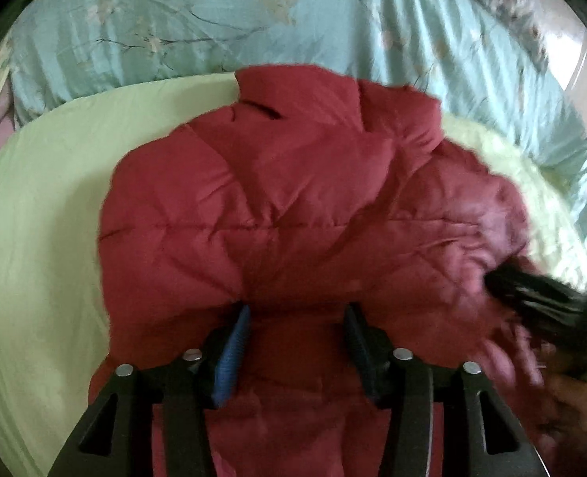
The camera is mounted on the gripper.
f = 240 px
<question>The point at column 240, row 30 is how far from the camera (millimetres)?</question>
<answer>Close to 276 mm.</answer>
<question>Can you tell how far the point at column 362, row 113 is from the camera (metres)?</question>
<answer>About 0.251 m.</answer>
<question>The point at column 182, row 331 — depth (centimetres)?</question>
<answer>The camera is 10.5 cm from the point at column 182, row 331.</answer>
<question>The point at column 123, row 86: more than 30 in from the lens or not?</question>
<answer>No.</answer>
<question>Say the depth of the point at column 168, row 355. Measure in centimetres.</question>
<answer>The point at column 168, row 355 sits about 9.6 cm away.</answer>
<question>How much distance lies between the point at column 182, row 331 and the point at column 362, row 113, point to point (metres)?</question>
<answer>My estimate is 0.271 m.</answer>
